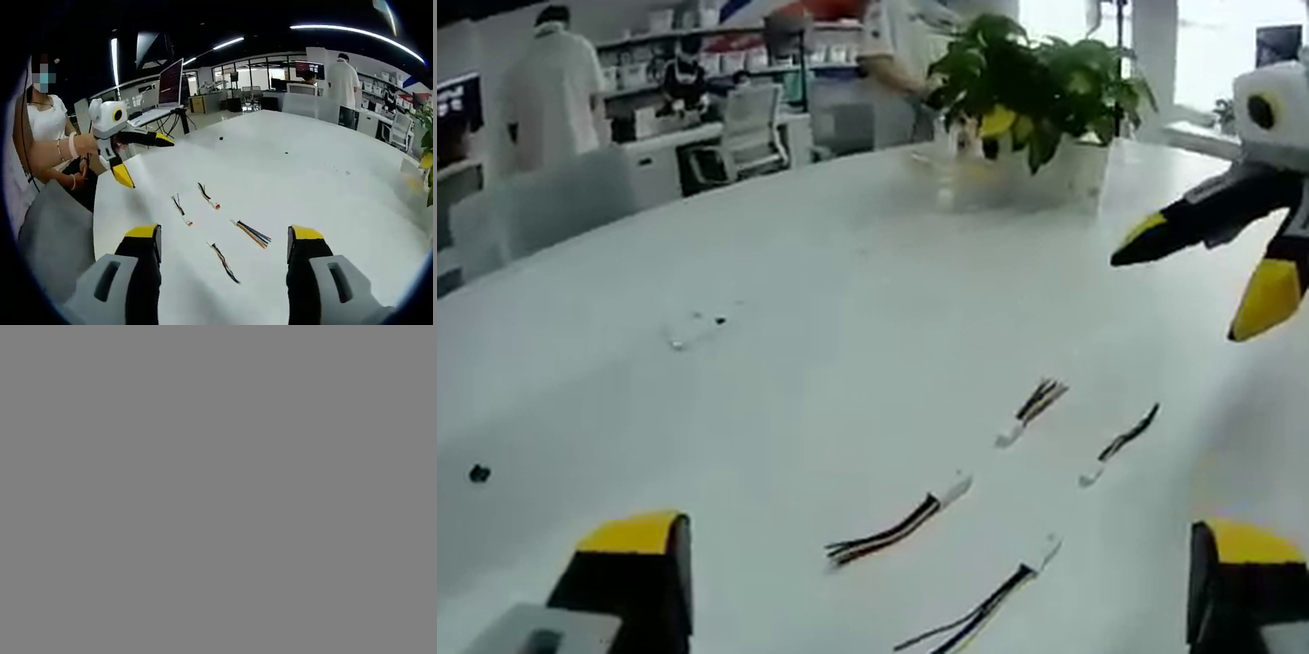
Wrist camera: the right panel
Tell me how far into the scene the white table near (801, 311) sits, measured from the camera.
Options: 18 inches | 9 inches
18 inches
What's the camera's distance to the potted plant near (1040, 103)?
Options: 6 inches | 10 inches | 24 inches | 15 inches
24 inches
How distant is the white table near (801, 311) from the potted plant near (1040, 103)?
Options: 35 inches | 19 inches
19 inches
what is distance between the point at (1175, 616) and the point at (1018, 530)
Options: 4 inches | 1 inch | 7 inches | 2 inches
4 inches
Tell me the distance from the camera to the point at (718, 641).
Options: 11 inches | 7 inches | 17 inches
7 inches
